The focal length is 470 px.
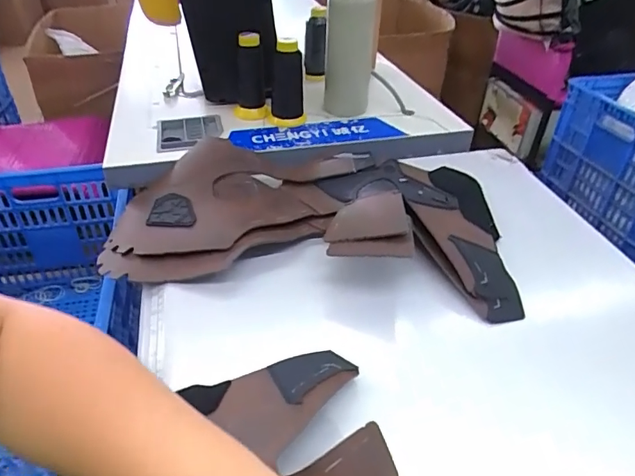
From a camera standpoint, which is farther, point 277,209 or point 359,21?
point 359,21

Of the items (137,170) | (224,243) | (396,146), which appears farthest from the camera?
(396,146)

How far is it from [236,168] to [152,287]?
18.0 cm

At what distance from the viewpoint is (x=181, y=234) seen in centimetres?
50.5

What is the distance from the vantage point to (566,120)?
1.192 m

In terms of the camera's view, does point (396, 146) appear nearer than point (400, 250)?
No

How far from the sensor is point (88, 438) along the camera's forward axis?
247 mm

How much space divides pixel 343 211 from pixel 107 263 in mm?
267

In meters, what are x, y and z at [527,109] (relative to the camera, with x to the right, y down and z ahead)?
(0.669, -0.410, 1.565)

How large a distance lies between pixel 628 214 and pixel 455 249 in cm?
78.1

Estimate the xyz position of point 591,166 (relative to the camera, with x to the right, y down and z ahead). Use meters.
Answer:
(0.644, -0.169, 1.164)

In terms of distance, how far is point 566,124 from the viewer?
3.917 feet

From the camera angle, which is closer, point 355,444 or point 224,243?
point 355,444

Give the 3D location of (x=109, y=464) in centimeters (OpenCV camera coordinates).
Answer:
(-11.2, 12.2, 24.3)

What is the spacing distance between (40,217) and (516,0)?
1.473 meters

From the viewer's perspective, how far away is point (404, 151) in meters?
0.688

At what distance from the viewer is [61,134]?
4.231 ft

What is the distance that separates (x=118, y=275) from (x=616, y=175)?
1.045 metres

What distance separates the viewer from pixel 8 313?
11.33 inches

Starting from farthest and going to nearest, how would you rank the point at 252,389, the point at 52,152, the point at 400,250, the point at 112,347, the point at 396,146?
1. the point at 52,152
2. the point at 396,146
3. the point at 400,250
4. the point at 252,389
5. the point at 112,347

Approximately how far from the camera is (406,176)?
0.591 m

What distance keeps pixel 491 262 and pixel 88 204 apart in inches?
31.06

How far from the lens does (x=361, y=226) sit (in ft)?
1.520
